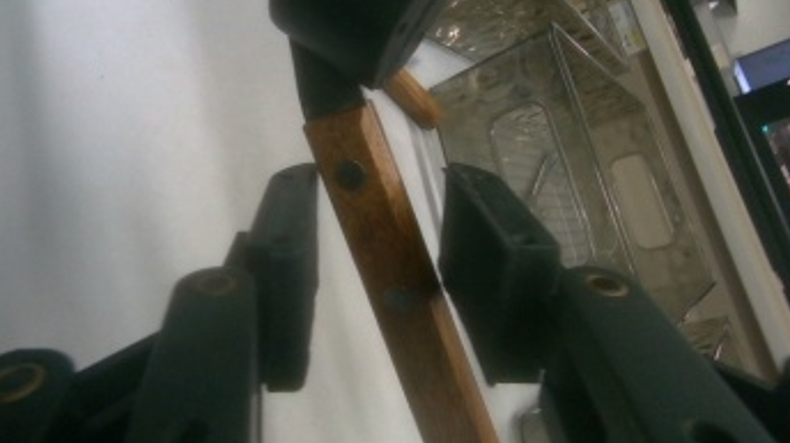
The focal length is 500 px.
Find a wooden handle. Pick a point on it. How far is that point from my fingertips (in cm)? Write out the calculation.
Where the fingertips would meet: at (376, 208), depth ≈ 11.2 cm
Wooden handle: at (345, 136), depth ≈ 9.1 cm
Forward = object depth - fingertip depth = 9.1 - 11.2 = -2.1 cm
Right of the fingertips ≈ -0.7 cm
Down from the fingertips ≈ -1.5 cm
Distance = √(forward² + right² + down²) = √((-2.1)² + (-0.7)² + (-1.5)²) = 2.7 cm
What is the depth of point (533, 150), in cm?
24.2
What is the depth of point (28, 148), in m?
0.120
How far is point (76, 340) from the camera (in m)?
0.115
